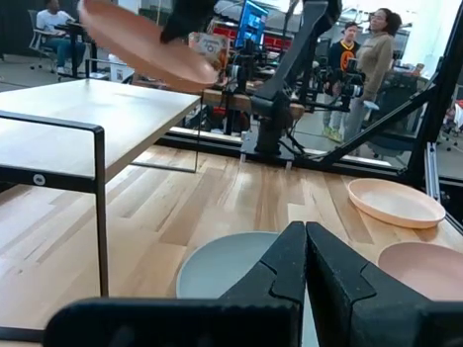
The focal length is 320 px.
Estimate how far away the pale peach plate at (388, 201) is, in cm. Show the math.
Physical span ≈ 18.8 cm
Edges: (348, 190), (443, 217)
Apparent span = sqrt((443 - 348)^2 + (217 - 190)^2) = 99 px
Distance = focal length * physical span / apparent span = 320 * 18.8 / 99 = 60.8 cm
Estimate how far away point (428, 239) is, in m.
0.543
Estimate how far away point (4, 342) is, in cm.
25.7
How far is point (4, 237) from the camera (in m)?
0.372
